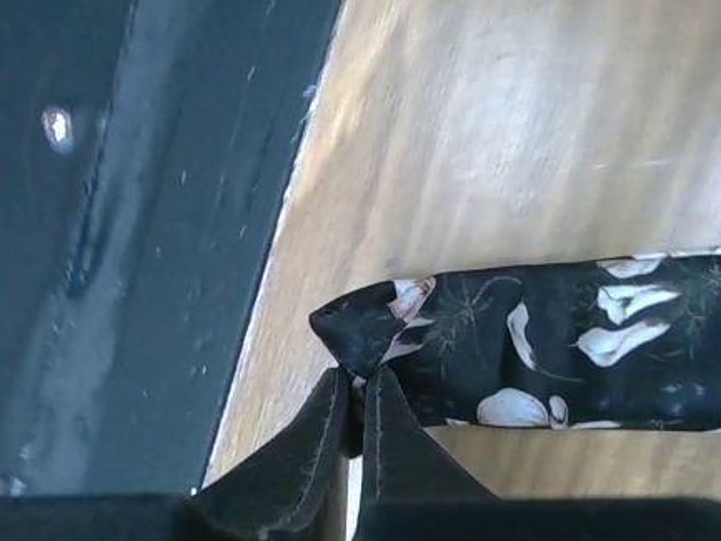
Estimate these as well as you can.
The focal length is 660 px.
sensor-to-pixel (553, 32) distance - 15 centimetres
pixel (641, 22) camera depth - 14 centimetres
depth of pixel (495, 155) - 15 centimetres
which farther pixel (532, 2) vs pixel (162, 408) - Pixel (162, 408)
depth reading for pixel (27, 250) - 21 centimetres
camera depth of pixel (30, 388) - 21 centimetres
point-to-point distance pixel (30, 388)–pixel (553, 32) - 18 centimetres
